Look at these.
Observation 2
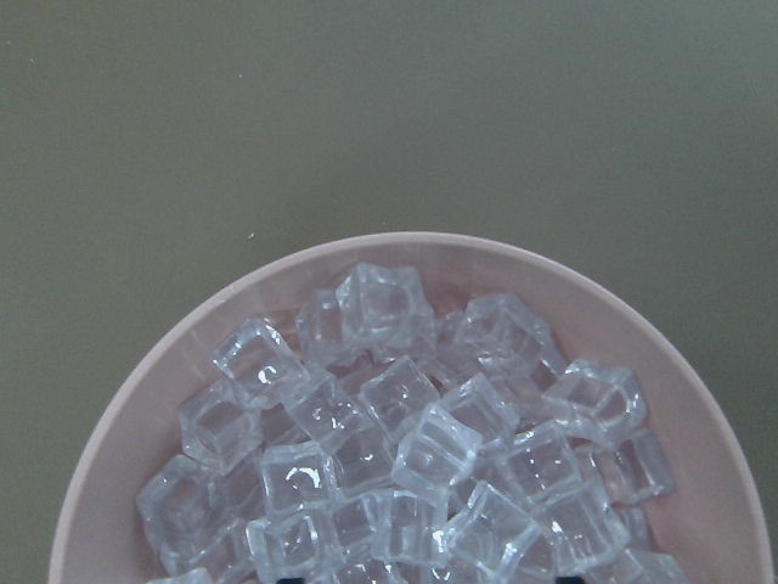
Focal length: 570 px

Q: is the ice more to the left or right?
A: left
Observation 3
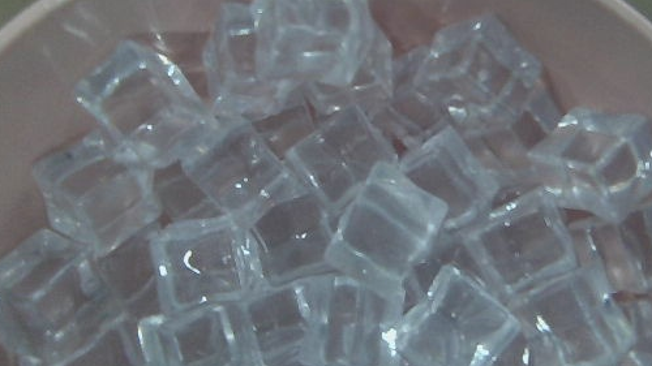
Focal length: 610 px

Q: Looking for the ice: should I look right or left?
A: left
